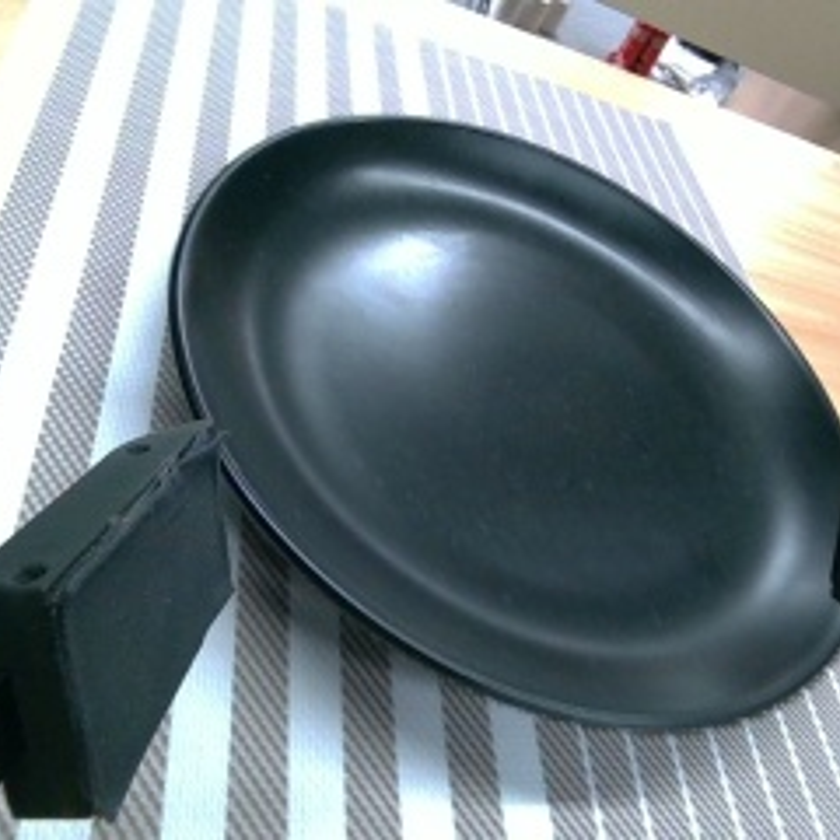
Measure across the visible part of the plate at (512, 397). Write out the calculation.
True size ≈ 19.5 cm
Opposite edges: (199, 200), (838, 642)
Size in pixels = √((838 − 199)² + (642 − 200)²) = 777 px
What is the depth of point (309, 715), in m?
0.155
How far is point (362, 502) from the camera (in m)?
0.188
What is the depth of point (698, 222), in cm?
36.1
